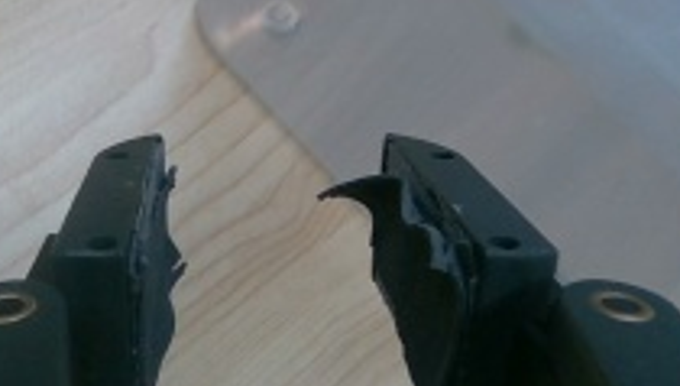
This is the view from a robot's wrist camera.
In this picture, how far from the camera is the spot at (89,82)? Round it. Use a full sentence.
The spot at (89,82) appears at a camera distance of 20 centimetres.
Please tell me whether the spot at (11,196) or the spot at (480,335) is farther from the camera. Use a full sentence.
In this photo, of the spot at (11,196) and the spot at (480,335), the more distant one is the spot at (11,196).
Which lies at a shorter distance from the camera: the spot at (442,85) or the spot at (532,56)? Use a full sentence.
Of the spot at (442,85) and the spot at (532,56), nearest the camera position is the spot at (532,56).
Along the viewing direction, how far away is the spot at (623,134)? Round it. Use a full sentence.
The camera is separated from the spot at (623,134) by 14 centimetres.
What's the camera depth reading for the spot at (652,329)? Round it. Use a full sentence.
The camera sees the spot at (652,329) at a depth of 8 centimetres.
How far is it from the spot at (652,329) over to the spot at (442,85)? Round it. Use a full sentence.
As the crow flies, the spot at (652,329) to the spot at (442,85) is 10 centimetres.
Kindly provide the distance between the spot at (11,196) and the spot at (480,335). Round it. Use a full sentence.
Between the spot at (11,196) and the spot at (480,335), the distance is 14 centimetres.
what is distance between the spot at (532,56) and the spot at (623,134)
Round it. Use a full sentence.
The estimated distance from the spot at (623,134) to the spot at (532,56) is 2 centimetres.
